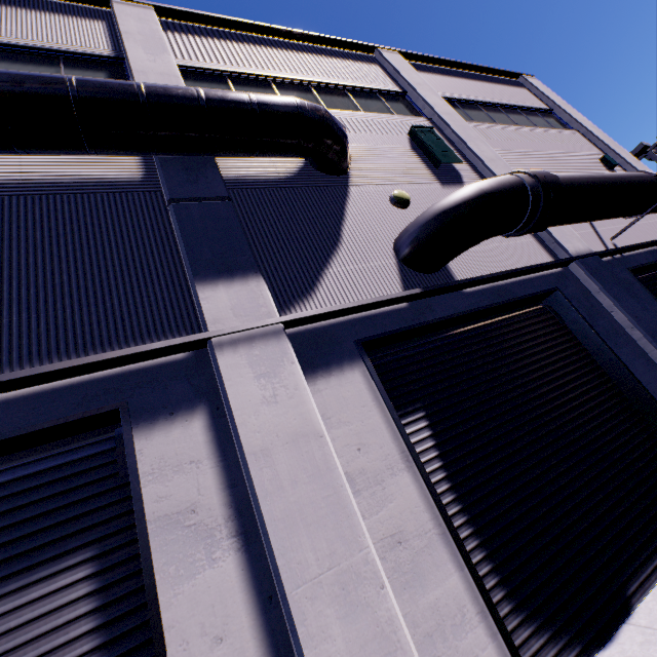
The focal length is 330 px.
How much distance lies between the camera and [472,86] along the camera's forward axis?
41.9ft

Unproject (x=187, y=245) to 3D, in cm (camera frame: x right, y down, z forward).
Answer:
(-202, -118, 471)

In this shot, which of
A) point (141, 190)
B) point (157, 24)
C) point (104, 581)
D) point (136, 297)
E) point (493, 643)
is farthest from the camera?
point (157, 24)

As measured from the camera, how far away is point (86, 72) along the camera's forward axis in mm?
6820

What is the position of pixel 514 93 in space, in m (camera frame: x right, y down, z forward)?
(7.80, -9.82, 13.75)

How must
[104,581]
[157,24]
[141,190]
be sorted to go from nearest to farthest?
1. [104,581]
2. [141,190]
3. [157,24]

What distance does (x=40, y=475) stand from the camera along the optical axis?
3.31 metres

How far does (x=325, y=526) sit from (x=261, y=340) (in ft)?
7.27

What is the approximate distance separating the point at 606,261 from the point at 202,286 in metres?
9.50

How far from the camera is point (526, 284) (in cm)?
677

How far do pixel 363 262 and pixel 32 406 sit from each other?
483cm

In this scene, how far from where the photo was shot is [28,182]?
15.8 feet

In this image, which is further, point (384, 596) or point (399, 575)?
point (399, 575)

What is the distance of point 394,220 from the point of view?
6.74m

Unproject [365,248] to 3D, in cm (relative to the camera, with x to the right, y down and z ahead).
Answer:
(69, -146, 603)

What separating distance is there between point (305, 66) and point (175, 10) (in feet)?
11.8

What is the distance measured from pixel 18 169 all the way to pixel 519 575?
8836mm

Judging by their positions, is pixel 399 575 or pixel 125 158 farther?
pixel 125 158

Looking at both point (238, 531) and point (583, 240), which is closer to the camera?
point (238, 531)

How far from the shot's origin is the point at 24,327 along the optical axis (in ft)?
12.3

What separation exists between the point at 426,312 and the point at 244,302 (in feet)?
9.90

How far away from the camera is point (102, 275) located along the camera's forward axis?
4.34 metres

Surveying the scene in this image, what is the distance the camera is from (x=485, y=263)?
22.3 feet
